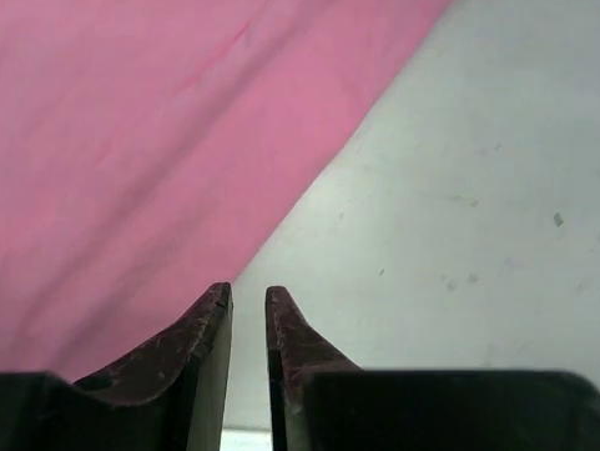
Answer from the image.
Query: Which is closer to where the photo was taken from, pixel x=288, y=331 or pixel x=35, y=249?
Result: pixel x=288, y=331
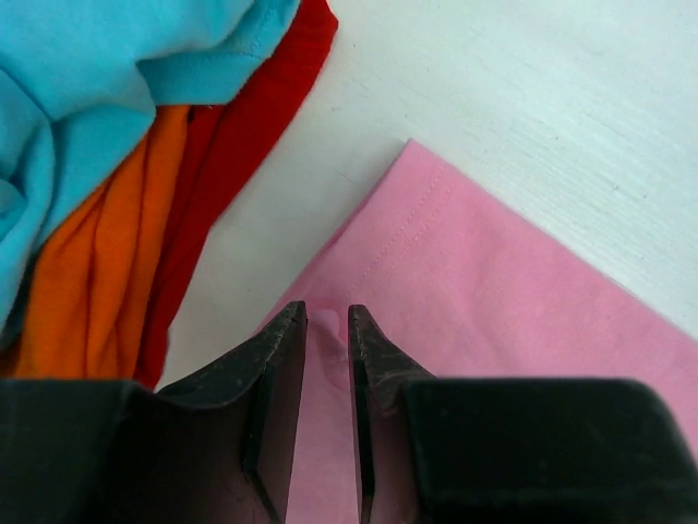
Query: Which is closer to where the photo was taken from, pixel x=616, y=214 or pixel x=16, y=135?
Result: pixel x=16, y=135
